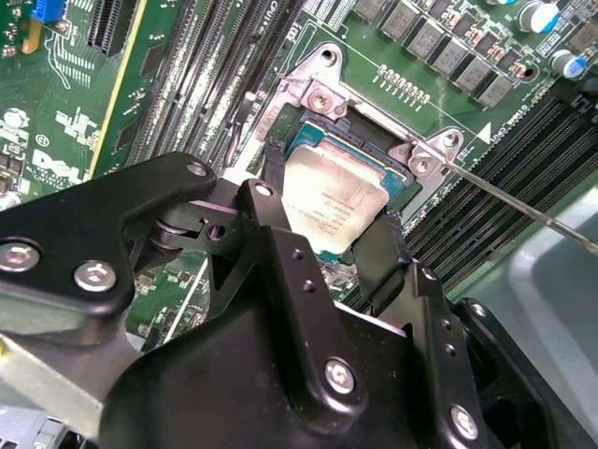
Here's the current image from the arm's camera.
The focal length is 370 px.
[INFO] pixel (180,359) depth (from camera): 5.8 cm
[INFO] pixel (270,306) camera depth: 7.5 cm
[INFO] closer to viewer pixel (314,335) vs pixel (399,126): pixel (314,335)
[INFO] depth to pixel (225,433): 5.2 cm
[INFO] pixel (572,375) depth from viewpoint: 12.8 cm
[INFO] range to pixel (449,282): 18.1 cm
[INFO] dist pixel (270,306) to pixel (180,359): 2.2 cm
